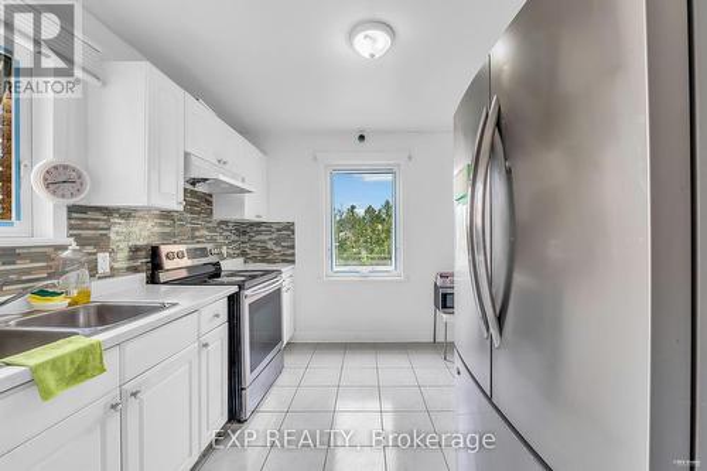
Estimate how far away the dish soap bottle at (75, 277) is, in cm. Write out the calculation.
Endpoints: (72, 241), (77, 305)
Physical size: about 29.9 cm
Apparent size = sqrt((77 - 72)^2 + (305 - 241)^2) = 64 px
Focal length: about 360 px
Depth = focal length * physical size / apparent size = 360 * 29.9 / 64 = 168.2 cm
